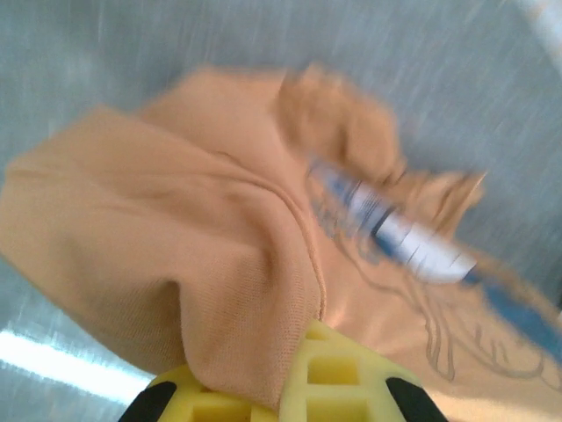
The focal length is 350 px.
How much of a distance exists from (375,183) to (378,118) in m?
0.06

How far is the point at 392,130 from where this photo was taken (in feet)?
1.13

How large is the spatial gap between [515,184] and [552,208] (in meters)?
0.10

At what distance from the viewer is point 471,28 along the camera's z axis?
392mm

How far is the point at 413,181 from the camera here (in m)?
0.37

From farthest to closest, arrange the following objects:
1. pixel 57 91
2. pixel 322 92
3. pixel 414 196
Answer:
pixel 414 196 > pixel 322 92 > pixel 57 91

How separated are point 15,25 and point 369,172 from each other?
0.967 feet

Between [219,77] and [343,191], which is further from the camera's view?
[343,191]

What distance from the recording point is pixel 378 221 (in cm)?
34.9

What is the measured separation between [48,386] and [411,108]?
39.6 cm

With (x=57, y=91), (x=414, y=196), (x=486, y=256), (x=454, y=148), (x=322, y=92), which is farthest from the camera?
(x=486, y=256)

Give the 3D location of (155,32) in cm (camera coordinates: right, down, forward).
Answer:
(-8.8, -12.9, 24.8)

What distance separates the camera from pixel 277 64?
0.955ft

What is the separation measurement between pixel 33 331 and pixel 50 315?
0.01 m

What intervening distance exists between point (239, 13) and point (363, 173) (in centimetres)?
17.9

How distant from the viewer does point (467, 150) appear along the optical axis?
1.326ft

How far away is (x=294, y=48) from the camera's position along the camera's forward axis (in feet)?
0.97

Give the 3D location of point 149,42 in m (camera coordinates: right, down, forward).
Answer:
(-0.092, -0.122, 0.247)

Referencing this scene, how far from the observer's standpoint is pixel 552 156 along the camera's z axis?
0.48 m

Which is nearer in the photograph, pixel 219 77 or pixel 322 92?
pixel 219 77

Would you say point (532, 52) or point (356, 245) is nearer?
point (356, 245)

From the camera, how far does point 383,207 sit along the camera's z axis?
0.35 m

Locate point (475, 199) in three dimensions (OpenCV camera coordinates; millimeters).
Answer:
(239, -15, 413)
